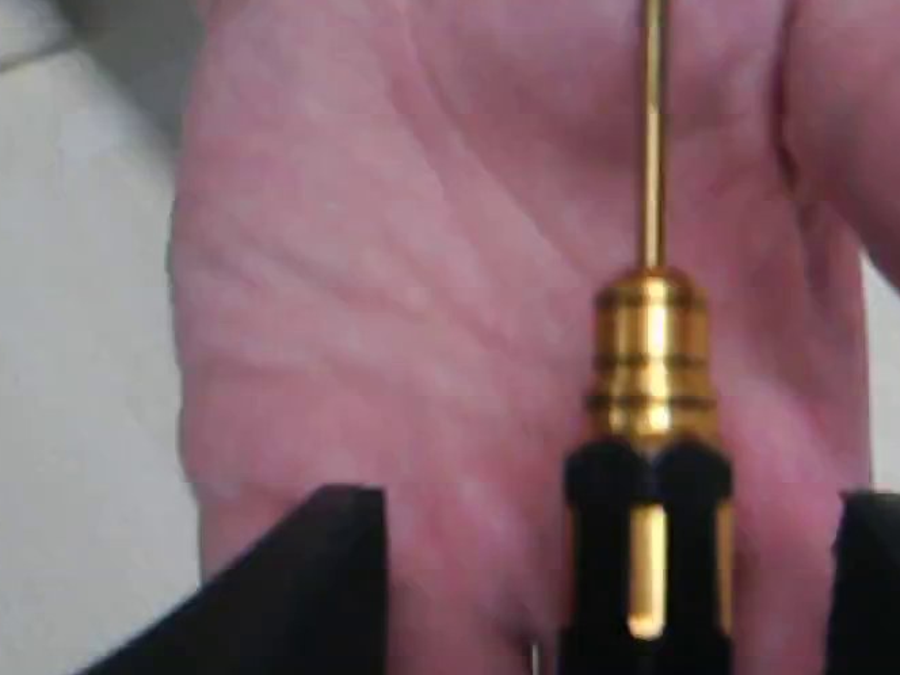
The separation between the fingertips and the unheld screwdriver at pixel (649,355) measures 2.3 cm.
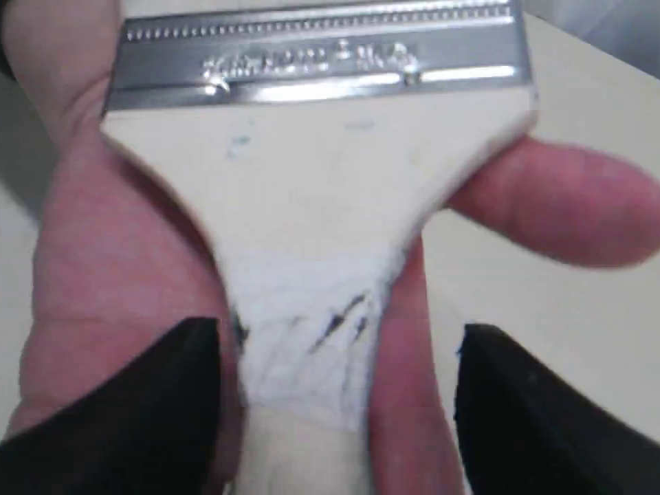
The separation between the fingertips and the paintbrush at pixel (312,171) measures 3.9 cm.
